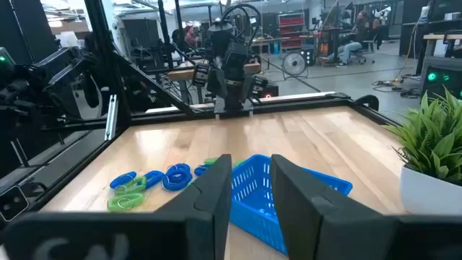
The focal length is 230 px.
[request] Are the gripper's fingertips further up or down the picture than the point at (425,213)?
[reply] up
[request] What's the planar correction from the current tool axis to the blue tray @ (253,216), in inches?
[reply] 0.6 inches right; 5.1 inches down
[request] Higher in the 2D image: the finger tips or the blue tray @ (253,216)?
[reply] the finger tips
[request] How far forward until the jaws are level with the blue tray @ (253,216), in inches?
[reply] approximately 4.6 inches
